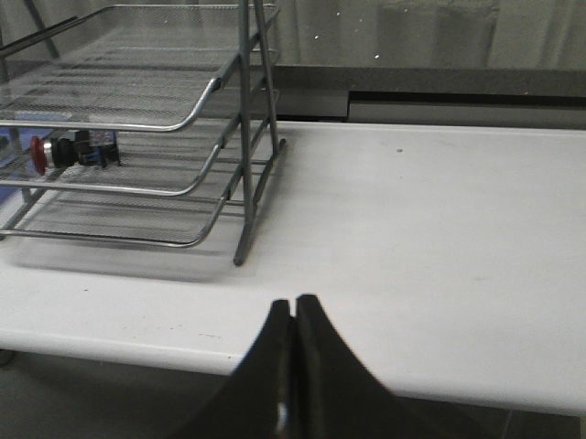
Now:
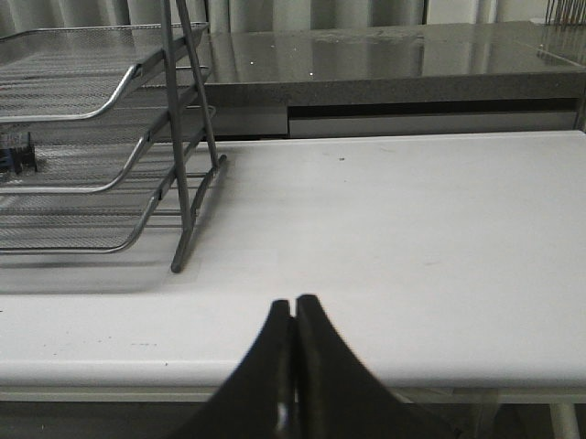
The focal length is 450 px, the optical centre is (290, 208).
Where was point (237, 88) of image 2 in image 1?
[301, 69]
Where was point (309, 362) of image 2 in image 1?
on the gripper
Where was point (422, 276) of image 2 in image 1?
[470, 293]
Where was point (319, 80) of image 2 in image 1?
[384, 66]
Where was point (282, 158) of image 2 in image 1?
[340, 145]
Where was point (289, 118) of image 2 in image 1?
[350, 101]
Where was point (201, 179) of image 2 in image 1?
[263, 167]
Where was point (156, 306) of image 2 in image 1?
[220, 298]
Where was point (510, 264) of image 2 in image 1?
[560, 288]
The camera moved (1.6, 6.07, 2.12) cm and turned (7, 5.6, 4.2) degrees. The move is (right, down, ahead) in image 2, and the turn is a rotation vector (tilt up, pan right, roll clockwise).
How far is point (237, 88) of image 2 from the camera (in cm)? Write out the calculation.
Same point in image 1: (301, 69)
Lens distortion: small
Without the rotation = (301, 69) rotated by (-7, -5.6, -4.2) degrees = (249, 128)
Parallax in y = 128 − 88 = 40 px
Pixels from centre = 128 − 208 = -80 px
Depth = (focal length × move down − pixels from centre × move ahead) / parallax = (450 × 6.07 − (-80) × 2.12) / 40 = (2731.5 − (-169.6)) / 40 = 2901.1 / 40 = 72.5 cm
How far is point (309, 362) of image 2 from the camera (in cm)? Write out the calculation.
Same point in image 1: it moves with the camera, so can't triangulate
Depth ≈ 8.2 cm
